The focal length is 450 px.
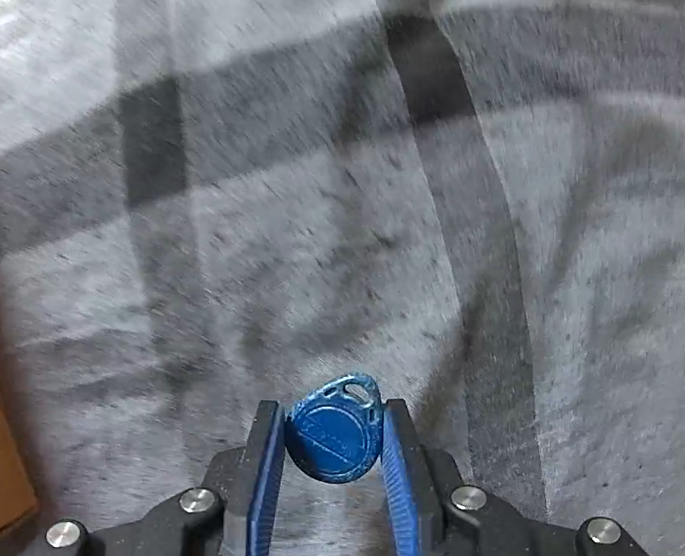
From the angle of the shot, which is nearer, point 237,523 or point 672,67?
point 237,523

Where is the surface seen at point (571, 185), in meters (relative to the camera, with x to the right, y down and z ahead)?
(0.089, -0.037, 0.158)

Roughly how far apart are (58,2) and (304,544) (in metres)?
0.292

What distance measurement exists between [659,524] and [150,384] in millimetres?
232

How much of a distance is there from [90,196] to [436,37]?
15.8 cm

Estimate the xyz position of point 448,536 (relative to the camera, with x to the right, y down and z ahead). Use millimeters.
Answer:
(19, 46, 70)

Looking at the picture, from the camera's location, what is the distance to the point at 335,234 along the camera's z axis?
162 millimetres

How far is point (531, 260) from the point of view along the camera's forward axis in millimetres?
157

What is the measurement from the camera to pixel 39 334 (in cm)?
16.5

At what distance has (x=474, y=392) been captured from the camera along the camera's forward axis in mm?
154

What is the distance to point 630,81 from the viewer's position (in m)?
0.157

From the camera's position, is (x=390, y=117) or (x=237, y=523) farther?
(x=390, y=117)

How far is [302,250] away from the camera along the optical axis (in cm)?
16.3

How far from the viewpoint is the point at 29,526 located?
0.509 feet

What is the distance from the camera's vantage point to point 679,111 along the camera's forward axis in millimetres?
154

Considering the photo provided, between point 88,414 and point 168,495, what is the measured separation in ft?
0.157
